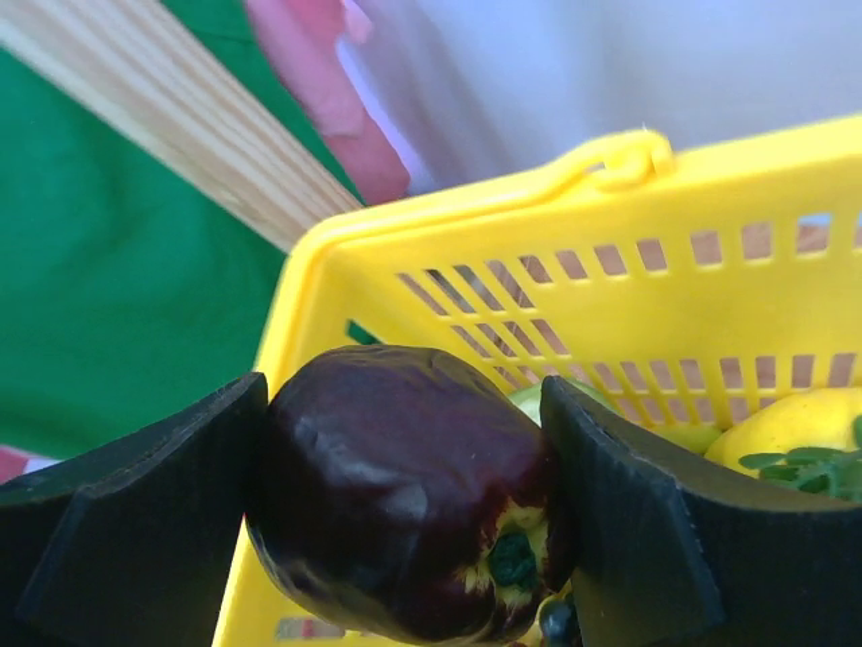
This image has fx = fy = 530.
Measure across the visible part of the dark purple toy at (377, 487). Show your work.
True span ≈ 7.0 cm
Edges: (255, 467), (571, 521)
Span in pixels = √((571 − 255)² + (521 − 467)²) = 321 px
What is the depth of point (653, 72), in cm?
34.2
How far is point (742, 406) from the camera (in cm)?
28.8
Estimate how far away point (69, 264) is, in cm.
30.3
